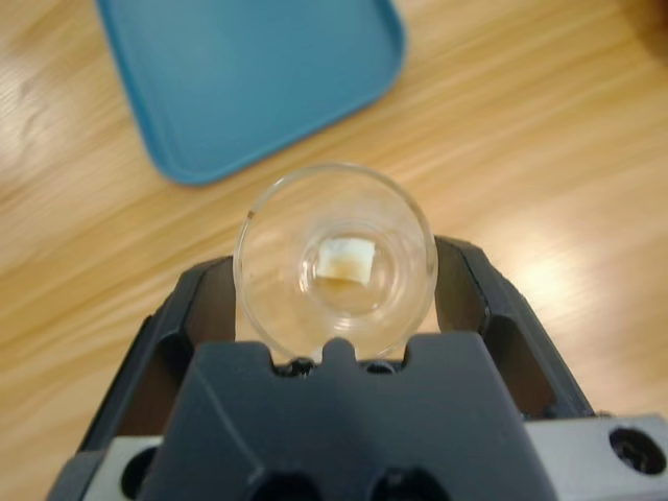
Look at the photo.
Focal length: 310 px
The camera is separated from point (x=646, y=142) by 0.165 m.
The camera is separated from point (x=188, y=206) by 0.202 m.
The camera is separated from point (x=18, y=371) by 0.224 m.
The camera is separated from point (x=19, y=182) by 0.221 m.
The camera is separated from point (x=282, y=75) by 0.192 m.
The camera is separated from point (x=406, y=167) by 0.183 m.
